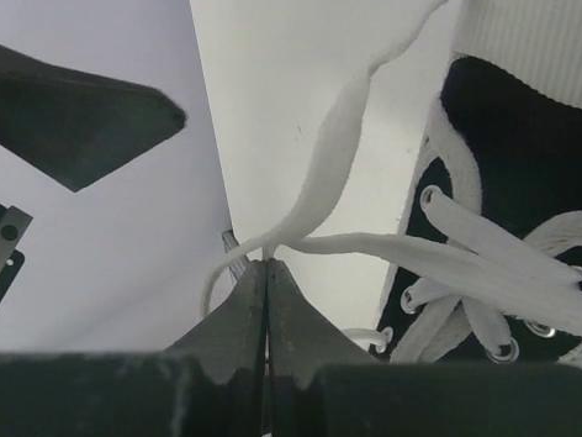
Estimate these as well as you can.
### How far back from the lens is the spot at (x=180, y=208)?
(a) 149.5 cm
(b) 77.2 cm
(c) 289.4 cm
(b)

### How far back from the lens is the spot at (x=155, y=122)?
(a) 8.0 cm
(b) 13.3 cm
(b)

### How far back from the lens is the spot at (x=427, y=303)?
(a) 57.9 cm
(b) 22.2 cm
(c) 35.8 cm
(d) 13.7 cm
(d)

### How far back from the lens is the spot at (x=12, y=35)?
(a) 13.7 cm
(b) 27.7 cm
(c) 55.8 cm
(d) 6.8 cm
(c)

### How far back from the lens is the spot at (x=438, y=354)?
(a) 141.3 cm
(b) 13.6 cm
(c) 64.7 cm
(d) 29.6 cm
(b)

